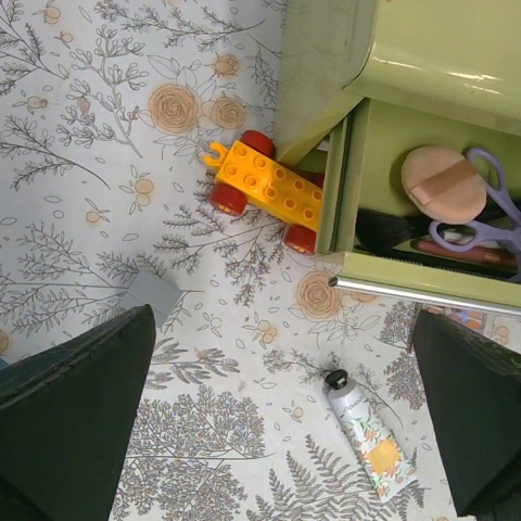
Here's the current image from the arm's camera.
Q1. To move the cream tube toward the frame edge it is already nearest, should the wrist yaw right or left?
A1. left

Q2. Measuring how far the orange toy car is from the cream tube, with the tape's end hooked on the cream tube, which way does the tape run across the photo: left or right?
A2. left

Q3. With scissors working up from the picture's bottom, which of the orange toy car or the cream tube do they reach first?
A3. the cream tube

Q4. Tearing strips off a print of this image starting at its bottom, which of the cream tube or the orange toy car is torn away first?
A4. the cream tube

